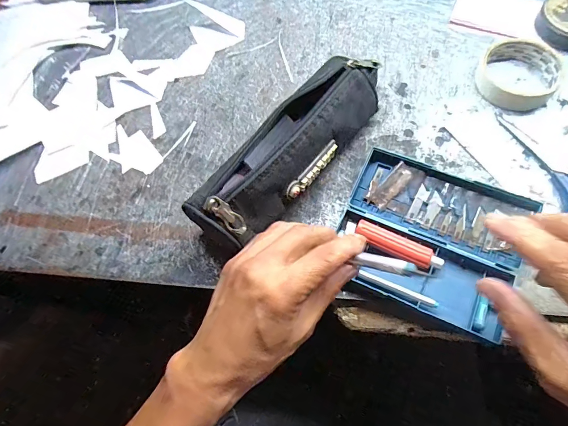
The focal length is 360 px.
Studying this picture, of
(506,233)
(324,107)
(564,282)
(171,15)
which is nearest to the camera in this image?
(564,282)

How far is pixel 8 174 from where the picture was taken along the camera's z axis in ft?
1.322

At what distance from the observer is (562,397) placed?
0.598 ft

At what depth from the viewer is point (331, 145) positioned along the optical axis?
1.095 feet

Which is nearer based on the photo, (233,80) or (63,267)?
(63,267)

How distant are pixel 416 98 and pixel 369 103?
7.5 centimetres

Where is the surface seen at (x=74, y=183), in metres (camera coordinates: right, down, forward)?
(-0.224, -0.032, 0.398)

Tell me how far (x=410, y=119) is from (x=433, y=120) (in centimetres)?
2.4

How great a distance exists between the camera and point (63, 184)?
39.9 cm

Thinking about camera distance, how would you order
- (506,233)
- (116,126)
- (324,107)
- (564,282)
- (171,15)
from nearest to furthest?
(564,282)
(506,233)
(324,107)
(116,126)
(171,15)

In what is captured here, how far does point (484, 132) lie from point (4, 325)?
1407 mm

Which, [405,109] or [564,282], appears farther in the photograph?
[405,109]

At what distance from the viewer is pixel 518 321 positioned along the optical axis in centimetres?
19.5

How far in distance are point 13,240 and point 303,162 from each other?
0.995 ft

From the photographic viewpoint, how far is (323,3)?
46.9cm

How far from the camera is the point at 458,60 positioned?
1.350 ft

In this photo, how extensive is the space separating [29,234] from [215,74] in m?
0.265

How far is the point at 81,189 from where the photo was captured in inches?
15.51

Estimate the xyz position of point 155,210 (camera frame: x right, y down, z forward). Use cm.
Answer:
(-13.1, -0.3, 37.4)

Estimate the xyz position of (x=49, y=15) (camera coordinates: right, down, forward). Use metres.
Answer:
(-0.312, -0.264, 0.496)

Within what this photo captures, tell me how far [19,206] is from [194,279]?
0.211m

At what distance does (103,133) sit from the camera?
1.368 ft

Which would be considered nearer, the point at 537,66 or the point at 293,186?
the point at 293,186
